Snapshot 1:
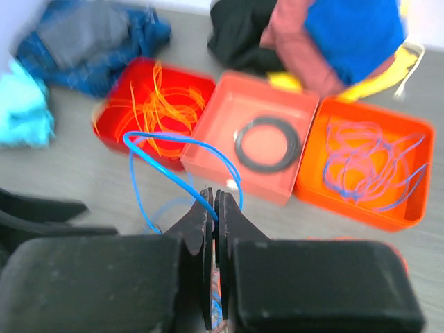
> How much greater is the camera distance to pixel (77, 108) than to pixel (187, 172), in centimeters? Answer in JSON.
{"value_cm": 9.3}
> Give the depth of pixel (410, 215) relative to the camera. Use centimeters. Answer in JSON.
{"value_cm": 41.0}
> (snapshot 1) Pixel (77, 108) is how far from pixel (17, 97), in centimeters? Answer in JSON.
{"value_cm": 10.6}
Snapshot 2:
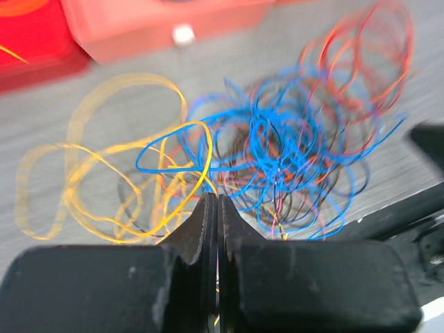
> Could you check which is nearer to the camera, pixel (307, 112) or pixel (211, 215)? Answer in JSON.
{"value": "pixel (211, 215)"}
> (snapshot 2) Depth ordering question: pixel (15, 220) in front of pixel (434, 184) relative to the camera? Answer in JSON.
{"value": true}
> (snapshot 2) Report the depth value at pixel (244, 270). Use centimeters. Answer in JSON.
{"value_cm": 3.2}
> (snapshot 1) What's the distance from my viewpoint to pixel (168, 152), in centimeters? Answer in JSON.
{"value_cm": 51.6}
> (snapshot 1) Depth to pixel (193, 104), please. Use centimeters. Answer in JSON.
{"value_cm": 55.8}
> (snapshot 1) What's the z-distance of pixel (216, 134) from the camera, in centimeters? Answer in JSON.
{"value_cm": 52.5}
